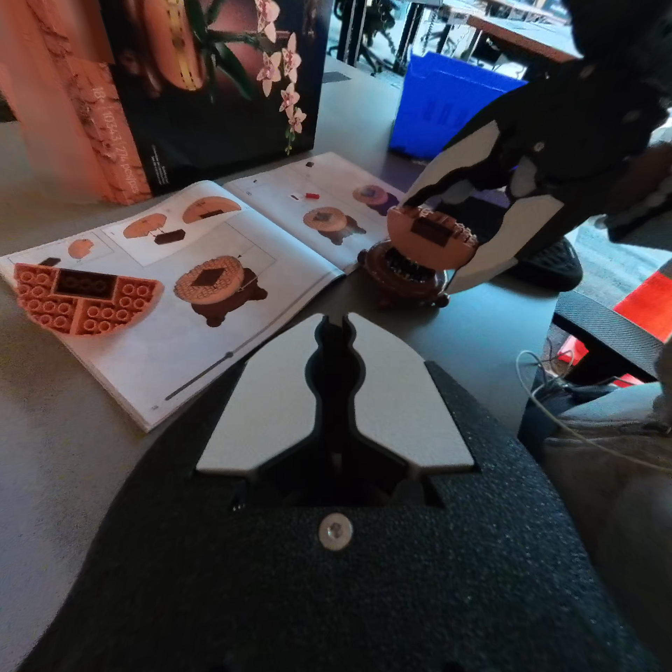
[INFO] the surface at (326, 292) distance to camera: 251 mm
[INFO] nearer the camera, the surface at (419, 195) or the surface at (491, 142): the surface at (491, 142)
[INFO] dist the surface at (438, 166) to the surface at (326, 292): 137 mm
